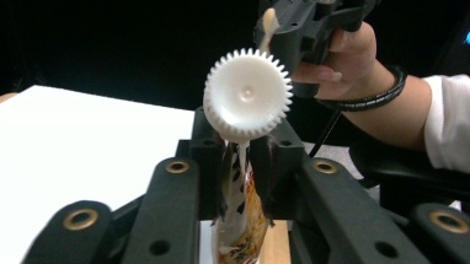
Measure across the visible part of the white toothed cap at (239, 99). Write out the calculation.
True size ≈ 2.5 cm
Opposite edges: (211, 125), (278, 65)
Size in the image = √((278 - 211)² + (125 - 65)²) = 90 px
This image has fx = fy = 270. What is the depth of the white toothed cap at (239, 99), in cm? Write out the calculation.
Distance = focal length · true size / size in the image = 270 · 2.5 / 90 = 7.5 cm
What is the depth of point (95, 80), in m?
1.344
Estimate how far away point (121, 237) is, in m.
0.061
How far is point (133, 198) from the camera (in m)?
0.341
